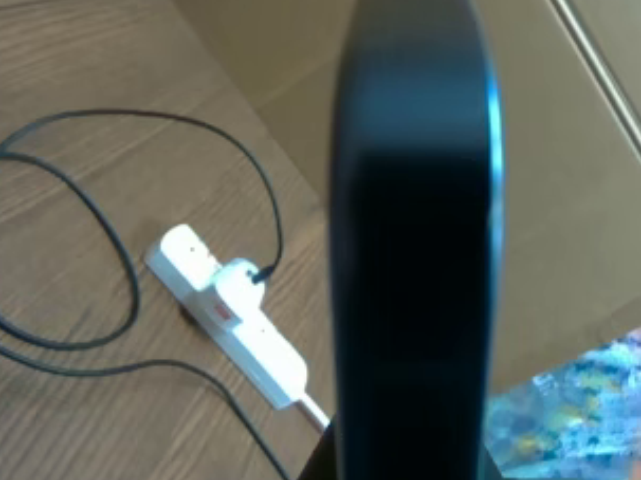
is the camera less than 60 inches away from the strip near [267, 358]
True or false?
true
What is the direct line distance between the strip near [267, 358] and the phone near [417, 220]?
25.8 inches
Tell me the distance between the camera and the phone near [417, 220].
1.9 inches
